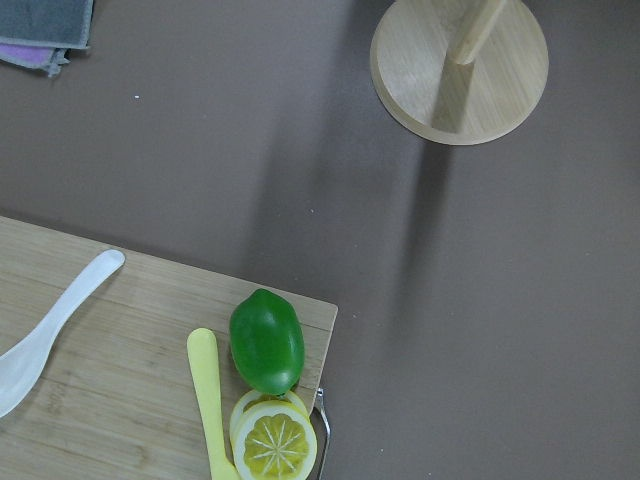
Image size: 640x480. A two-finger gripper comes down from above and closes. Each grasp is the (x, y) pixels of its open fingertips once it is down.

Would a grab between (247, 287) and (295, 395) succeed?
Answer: Yes

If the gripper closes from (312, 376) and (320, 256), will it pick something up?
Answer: No

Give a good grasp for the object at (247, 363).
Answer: [[221, 343], [319, 334]]

